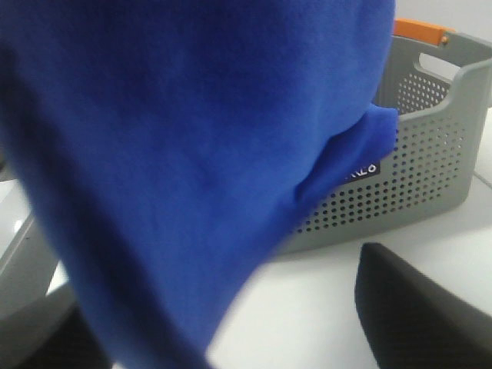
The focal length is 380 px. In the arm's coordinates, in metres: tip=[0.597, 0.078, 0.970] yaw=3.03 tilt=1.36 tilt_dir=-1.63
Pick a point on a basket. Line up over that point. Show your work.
Basket: pixel (423, 181)
Where the gripper would land: below the image
Offset right in the image ≈ 0.164 m
Offset up in the image ≈ 0.257 m
Image right, in the arm's axes = (cos(yaw), sin(yaw)) = (cos(3.03), sin(3.03)) = (-0.994, 0.111)
Image up, in the arm's axes = (-sin(yaw), cos(yaw)) = (-0.111, -0.994)
Move = offset right × image right + offset up × image up = 0.164 × (-0.994, 0.111) + 0.257 × (-0.111, -0.994) = (-0.192, -0.237) m
Goal = tip + move = (0.597, 0.078) + (-0.192, -0.237) = (0.405, -0.159) m
Length of the move = √((-0.192)² + (-0.237)²) = 0.305 m
Lined up to begin with (within 0.02 m)? 0.305 ≥ 0.02, so no
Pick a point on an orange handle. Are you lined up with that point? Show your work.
Orange handle: pixel (431, 34)
Where the gripper would land: below the image
Offset right in the image ≈ 0.212 m
Offset up in the image ≈ 0.374 m
Image right, in the arm's axes = (cos(yaw), sin(yaw)) = (cos(3.03), sin(3.03)) = (-0.994, 0.111)
Image up, in the arm's axes = (-sin(yaw), cos(yaw)) = (-0.111, -0.994)
Move = offset right × image right + offset up × image up = 0.212 × (-0.994, 0.111) + 0.374 × (-0.111, -0.994) = (-0.252, -0.348) m
Goal = tip + move = (0.597, 0.078) + (-0.252, -0.348) = (0.345, -0.270) m
Length of the move = √((-0.252)² + (-0.348)²) = 0.430 m
Lined up (within 0.02 m)? 0.430 ≥ 0.02, so no
